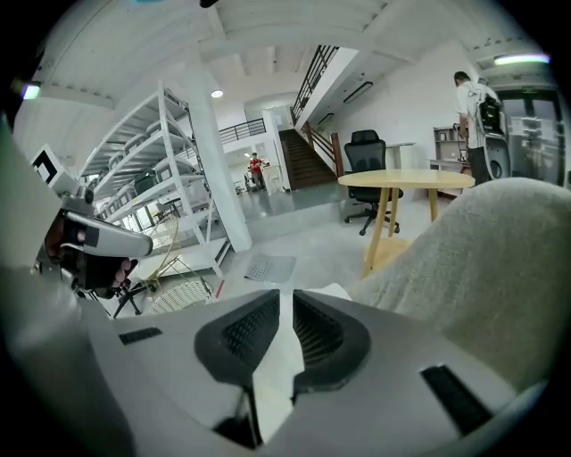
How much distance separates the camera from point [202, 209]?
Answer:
2045 mm
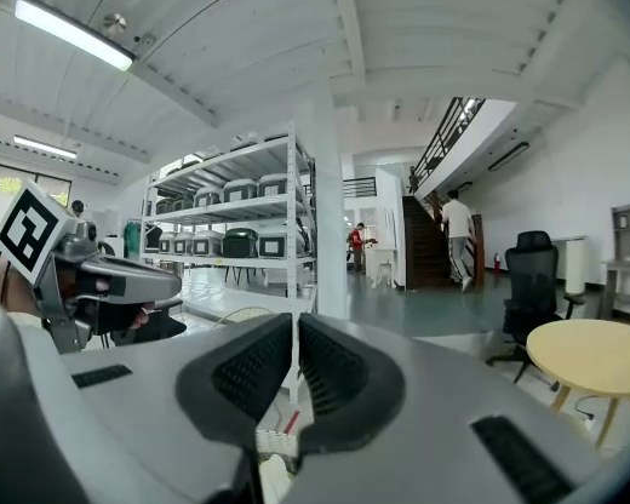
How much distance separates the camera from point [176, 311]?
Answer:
2082 mm
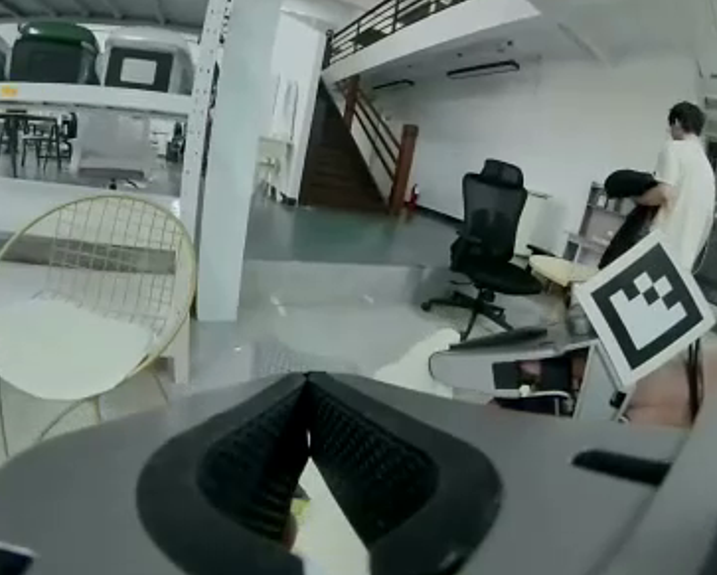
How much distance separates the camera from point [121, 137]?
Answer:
1277 mm
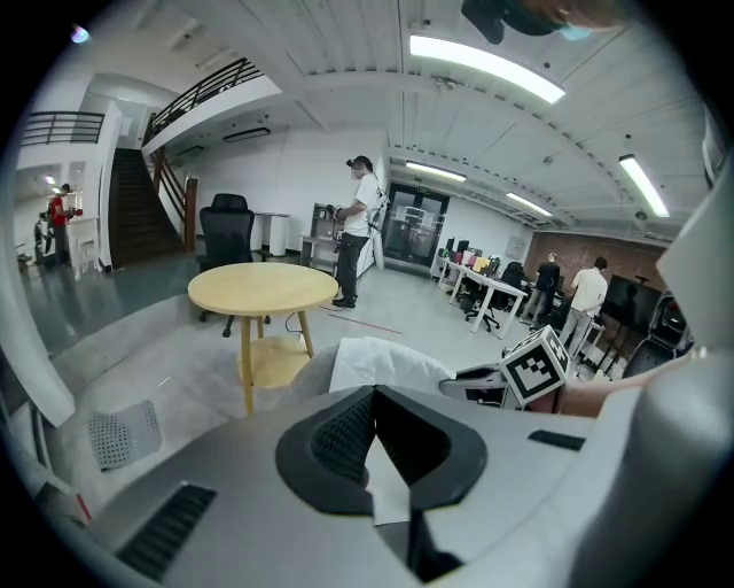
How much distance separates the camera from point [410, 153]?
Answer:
2828 mm
